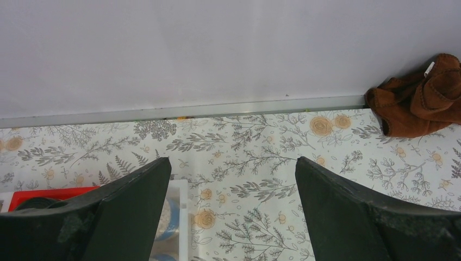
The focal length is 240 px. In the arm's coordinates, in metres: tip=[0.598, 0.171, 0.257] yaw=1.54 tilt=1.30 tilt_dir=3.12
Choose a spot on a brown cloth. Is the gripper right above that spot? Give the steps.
Brown cloth: pixel (415, 103)
Going straight down, the gripper lands at: (240, 208)
Error right in the picture ≈ 0.280 m
Error up in the picture ≈ 0.151 m
Picture right, in the arm's axes = (cos(yaw), sin(yaw)) = (cos(1.54), sin(1.54)) = (0.031, 1.000)
Picture up, in the arm's axes = (-sin(yaw), cos(yaw)) = (-1.000, 0.031)
Move = error right × picture right + error up × picture up = 0.280 × (0.031, 1.000) + 0.151 × (-1.000, 0.031) = (-0.142, 0.285) m
Target = tip + move = (0.598, 0.171) + (-0.142, 0.285) = (0.456, 0.456) m
Length of the move = √((-0.142)² + 0.285²) = 0.318 m
Lined up (within 0.02 m)? 0.318 ≥ 0.02, so no
